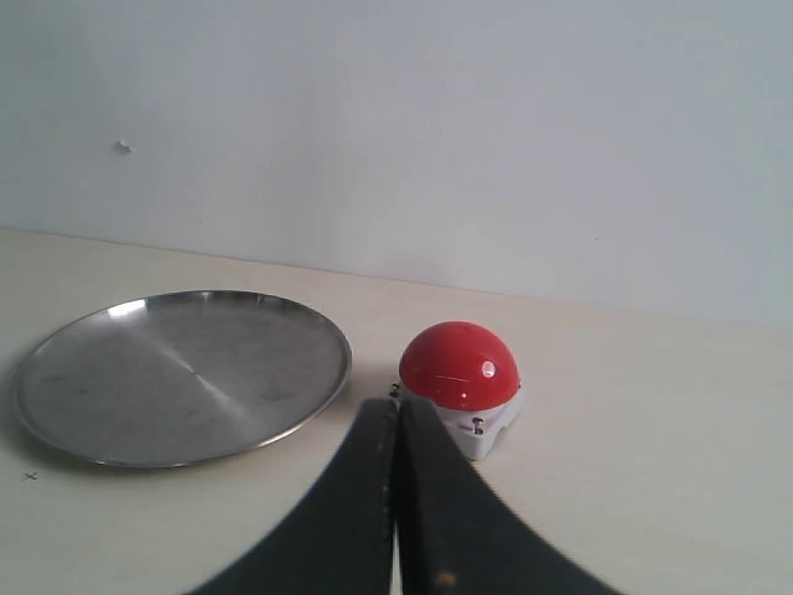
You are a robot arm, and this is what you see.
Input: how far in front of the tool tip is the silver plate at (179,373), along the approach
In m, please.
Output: 0.348
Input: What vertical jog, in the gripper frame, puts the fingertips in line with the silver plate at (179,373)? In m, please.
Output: down 0.179
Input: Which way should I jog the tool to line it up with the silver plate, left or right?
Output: left
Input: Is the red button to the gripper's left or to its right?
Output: right
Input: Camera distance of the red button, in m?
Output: 0.433
